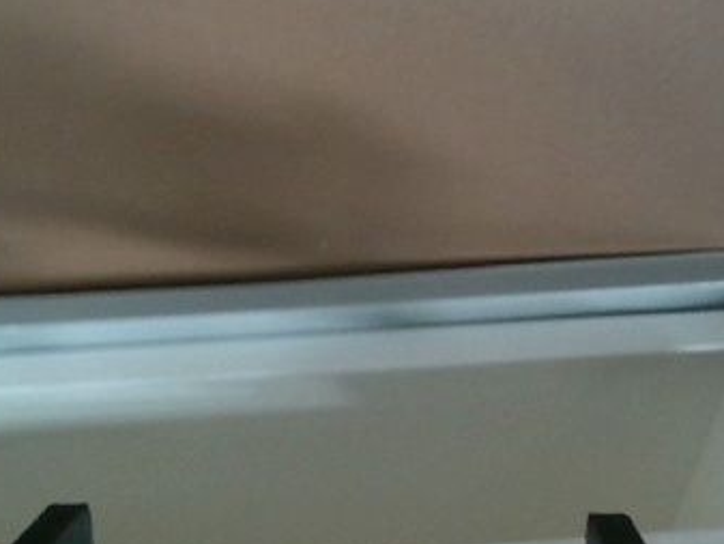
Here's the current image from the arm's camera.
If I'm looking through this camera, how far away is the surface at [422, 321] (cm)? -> About 20.3 centimeters.
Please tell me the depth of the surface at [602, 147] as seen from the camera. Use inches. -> Looks like 7.3 inches.
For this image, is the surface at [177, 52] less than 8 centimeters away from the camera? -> no
